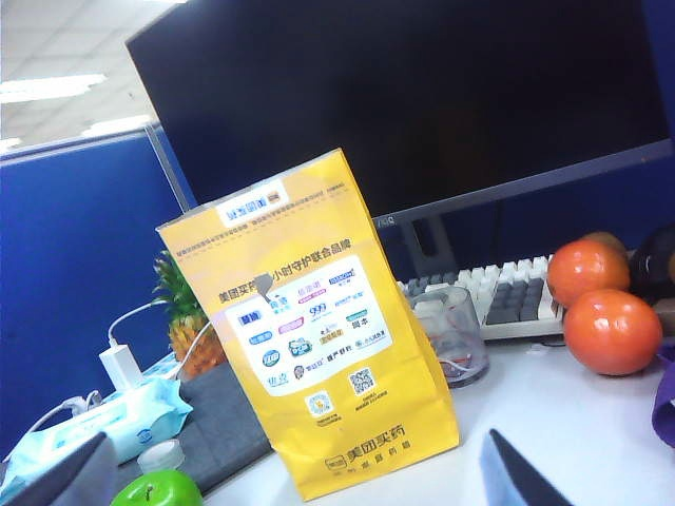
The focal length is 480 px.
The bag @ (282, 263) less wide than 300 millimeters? yes
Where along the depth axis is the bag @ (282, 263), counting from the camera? 378 millimeters
